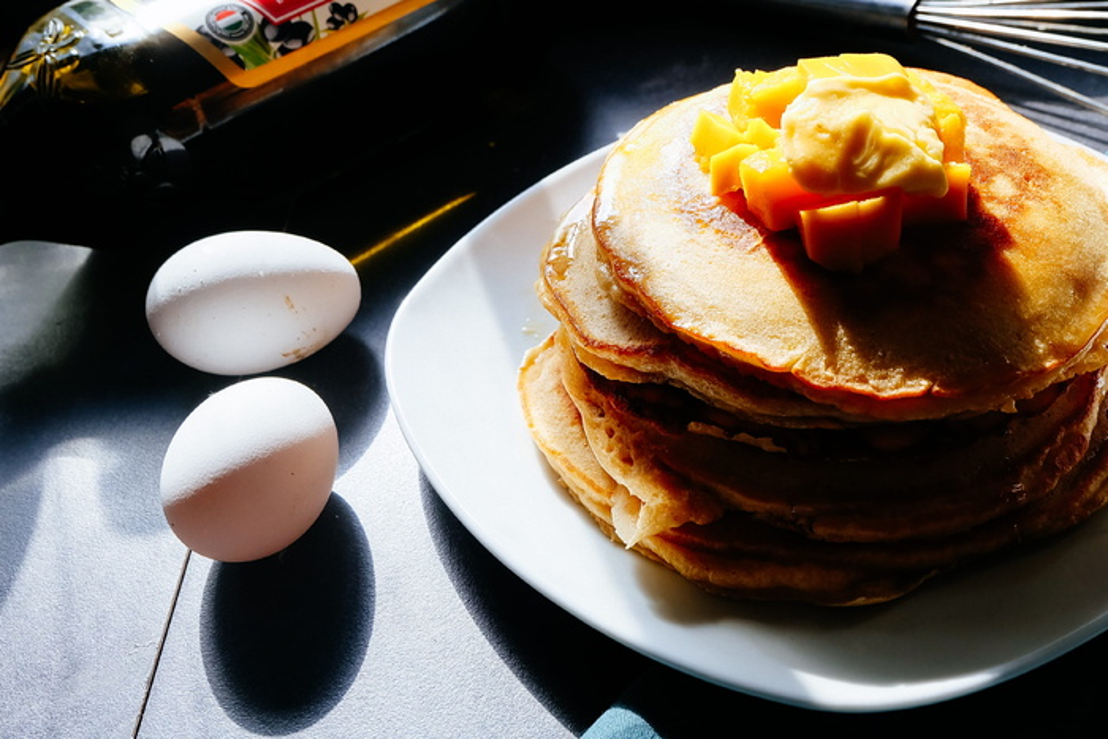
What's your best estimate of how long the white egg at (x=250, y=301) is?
6.4 cm.
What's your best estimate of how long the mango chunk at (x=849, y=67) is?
2.6 cm.
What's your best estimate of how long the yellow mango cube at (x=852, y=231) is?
2.2 cm.
